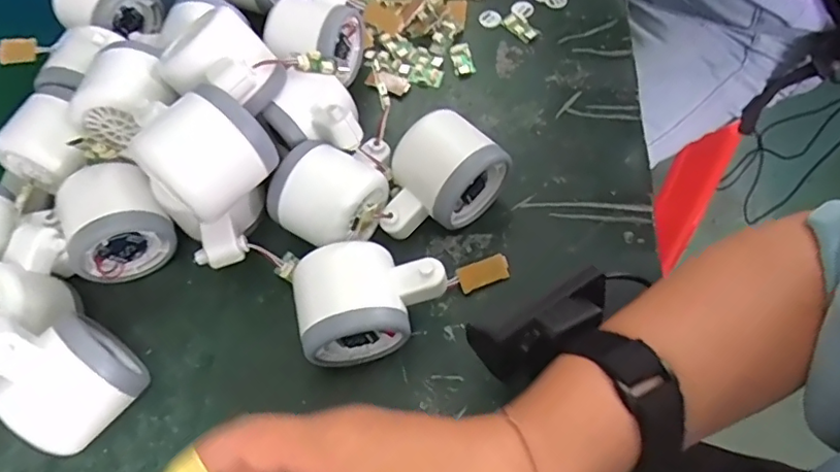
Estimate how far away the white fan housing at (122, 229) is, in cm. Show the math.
Opposite edges: (59, 223), (173, 224)
True size ≈ 7.1 cm
Apparent size = √((173 − 59)² + (224 − 223)²) = 114 px
Focal length ≈ 580 px
Depth = focal length × true size ÷ apparent size = 580 × 7.1 ÷ 114 = 36.1 cm
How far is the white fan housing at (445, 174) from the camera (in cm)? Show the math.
Opposite edges: (390, 164), (511, 164)
True size ≈ 7.6 cm
Apparent size = 511 − 390 = 121 px
Depth = focal length × true size ÷ apparent size = 580 × 7.6 ÷ 121 = 36.4 cm
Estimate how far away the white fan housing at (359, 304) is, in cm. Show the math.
Opposite edges: (292, 287), (447, 287)
True size ≈ 8.8 cm
Apparent size = 447 − 292 = 155 px
Depth = focal length × true size ÷ apparent size = 580 × 8.8 ÷ 155 = 32.9 cm
